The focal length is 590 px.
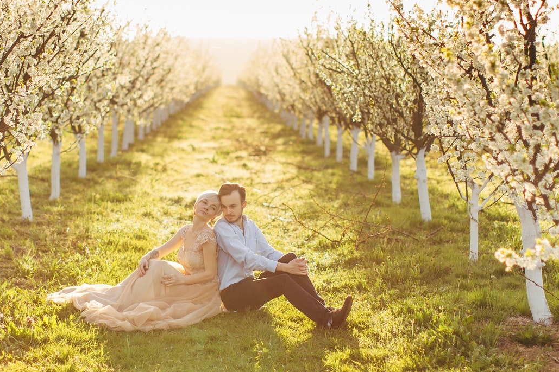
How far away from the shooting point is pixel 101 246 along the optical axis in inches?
391

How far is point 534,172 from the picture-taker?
5.01 metres

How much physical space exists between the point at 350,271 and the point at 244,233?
241cm

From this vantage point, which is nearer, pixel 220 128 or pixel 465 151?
pixel 465 151

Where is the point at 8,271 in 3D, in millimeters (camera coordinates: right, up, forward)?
(-3938, -1247, 8316)

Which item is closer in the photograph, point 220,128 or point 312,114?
point 312,114

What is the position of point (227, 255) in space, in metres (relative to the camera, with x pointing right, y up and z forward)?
(-0.68, -0.87, 7.50)

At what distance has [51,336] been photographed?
21.1ft

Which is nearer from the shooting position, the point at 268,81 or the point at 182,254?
the point at 182,254

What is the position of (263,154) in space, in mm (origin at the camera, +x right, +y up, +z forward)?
(-640, 1247, 22458)

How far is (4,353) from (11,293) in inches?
59.8

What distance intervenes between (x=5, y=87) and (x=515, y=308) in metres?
7.28

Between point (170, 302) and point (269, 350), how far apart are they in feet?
5.08

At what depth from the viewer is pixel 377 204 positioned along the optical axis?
13.8m

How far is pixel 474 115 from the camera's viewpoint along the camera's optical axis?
535 cm

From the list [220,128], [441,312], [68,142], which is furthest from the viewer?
[220,128]

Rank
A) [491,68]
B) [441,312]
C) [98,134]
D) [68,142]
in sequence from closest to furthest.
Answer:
[491,68] → [441,312] → [98,134] → [68,142]

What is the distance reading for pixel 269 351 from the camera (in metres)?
6.51

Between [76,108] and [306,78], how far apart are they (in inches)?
373

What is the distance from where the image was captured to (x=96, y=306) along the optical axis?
7053 millimetres

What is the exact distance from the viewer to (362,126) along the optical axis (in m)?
15.1

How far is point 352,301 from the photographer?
787cm

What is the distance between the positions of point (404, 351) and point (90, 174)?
41.2 feet
